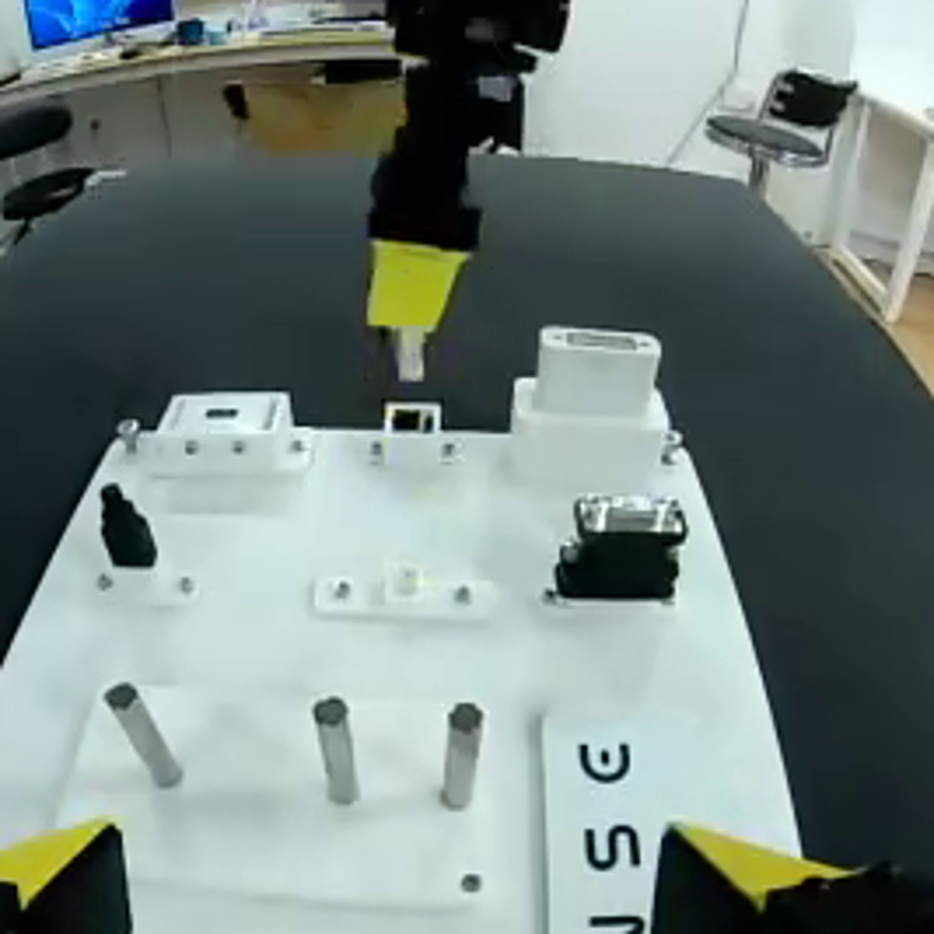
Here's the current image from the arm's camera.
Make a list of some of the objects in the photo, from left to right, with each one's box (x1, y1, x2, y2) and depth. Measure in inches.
black connector: [101, 486, 157, 570], 9.1 in
metal peg: [105, 682, 182, 787], 6.5 in
metal peg: [311, 696, 360, 805], 6.4 in
metal peg: [441, 703, 483, 812], 6.3 in
white connector block: [511, 329, 672, 493], 10.6 in
black office chair: [707, 70, 857, 196], 57.0 in

